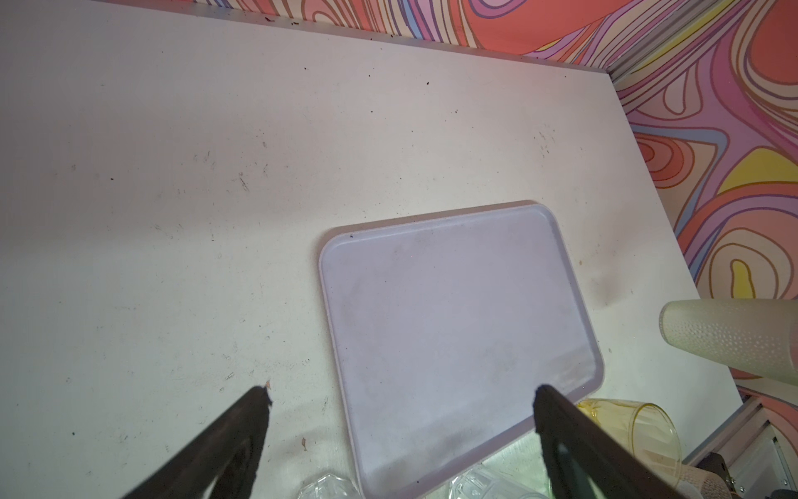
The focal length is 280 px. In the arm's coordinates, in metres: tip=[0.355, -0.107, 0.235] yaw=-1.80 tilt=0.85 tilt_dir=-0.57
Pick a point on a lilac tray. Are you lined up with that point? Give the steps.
Lilac tray: at (458, 314)
Going straight down, the gripper lands at: (321, 364)
Error right in the picture ≈ 0.167 m
Error up in the picture ≈ 0.051 m
Picture right, in the arm's axes = (cos(yaw), sin(yaw)) = (cos(-1.80), sin(-1.80)) = (-0.227, -0.974)
Picture up, in the arm's axes = (-sin(yaw), cos(yaw)) = (0.974, -0.227)
Move = error right × picture right + error up × picture up = 0.167 × (-0.227, -0.974) + 0.051 × (0.974, -0.227) = (0.012, -0.174) m
New position = tip + move = (0.355, -0.107) + (0.012, -0.174) = (0.367, -0.281) m
Distance to move = √(0.012² + (-0.174)²) = 0.174 m
Lined up (within 0.02 m)? 0.174 ≥ 0.02, so no
